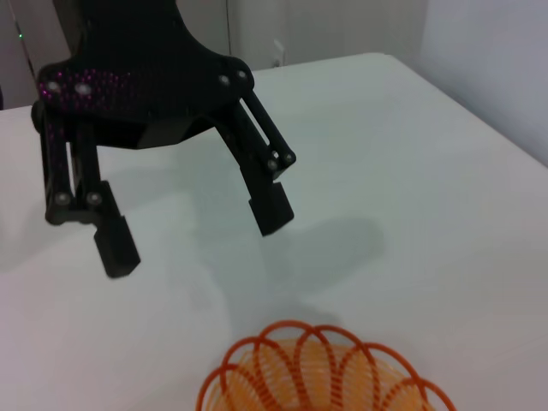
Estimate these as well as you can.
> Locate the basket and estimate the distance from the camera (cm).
(317,368), 32.6 cm
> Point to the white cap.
I can't answer that: there isn't a white cap in the photo.
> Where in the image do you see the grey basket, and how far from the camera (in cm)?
I don't see any grey basket in this image.
